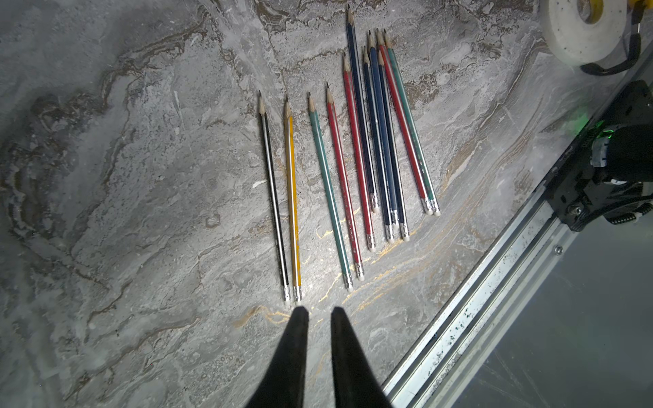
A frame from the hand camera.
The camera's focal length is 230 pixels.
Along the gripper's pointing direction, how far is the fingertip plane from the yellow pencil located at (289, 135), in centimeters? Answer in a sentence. The fingertips would come level with the yellow pencil located at (289, 135) after a forward move of 14.6 centimeters.
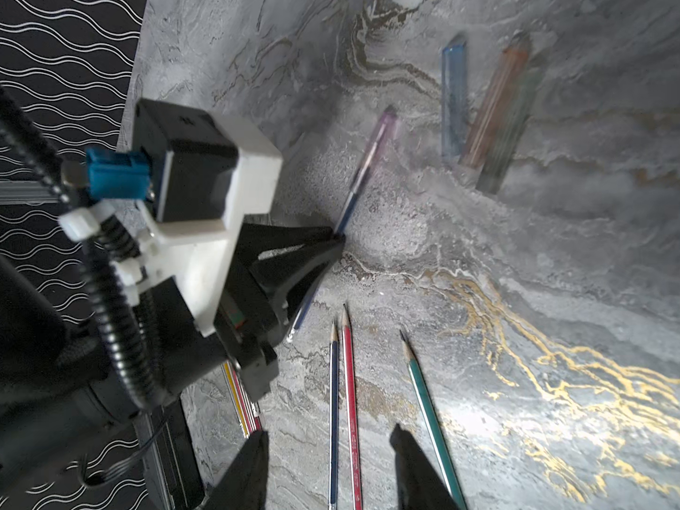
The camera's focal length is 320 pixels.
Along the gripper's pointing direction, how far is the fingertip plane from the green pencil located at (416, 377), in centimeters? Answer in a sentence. The fingertips would come level with the green pencil located at (416, 377) after a forward move of 8.5 centimeters.
